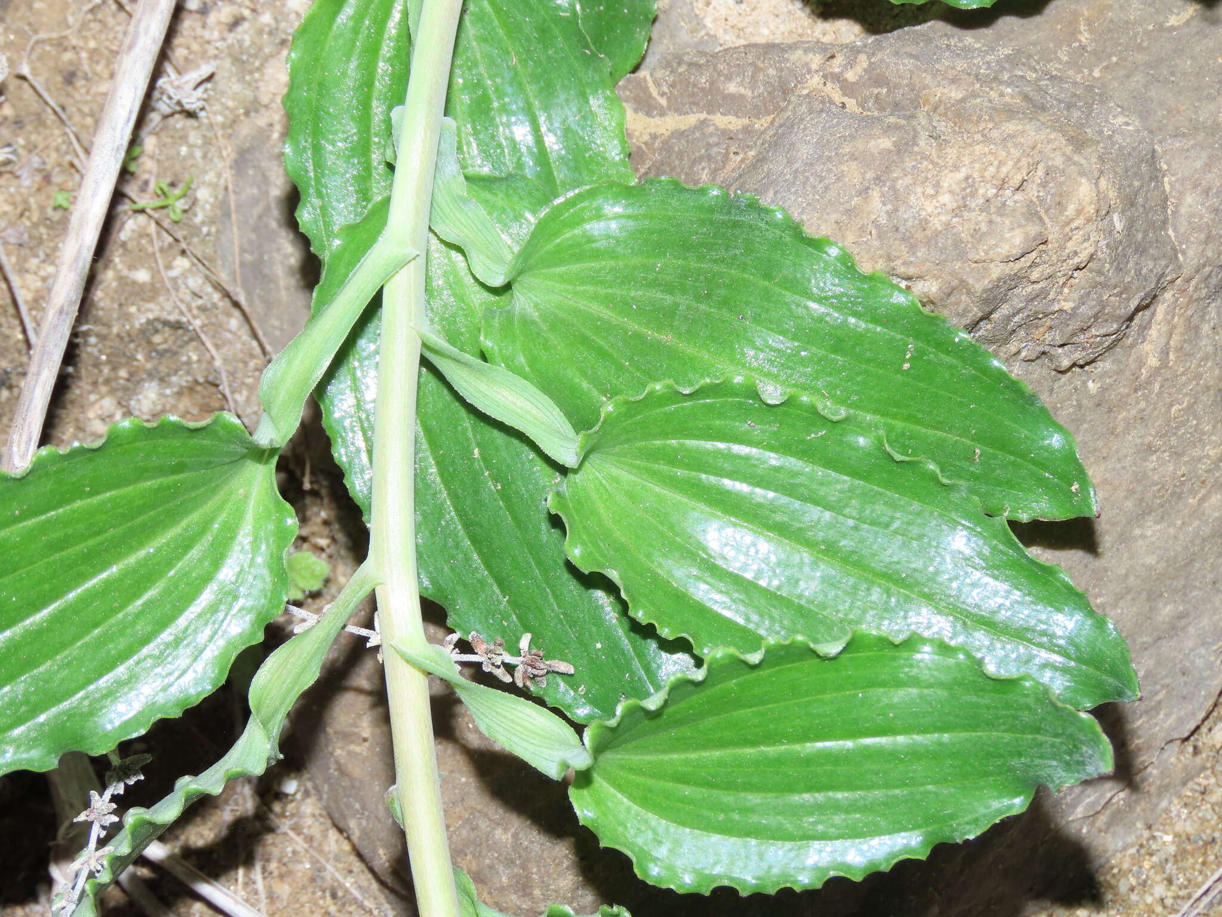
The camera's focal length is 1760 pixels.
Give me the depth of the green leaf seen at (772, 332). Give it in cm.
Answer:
25.7
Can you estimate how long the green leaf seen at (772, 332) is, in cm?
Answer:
9.0
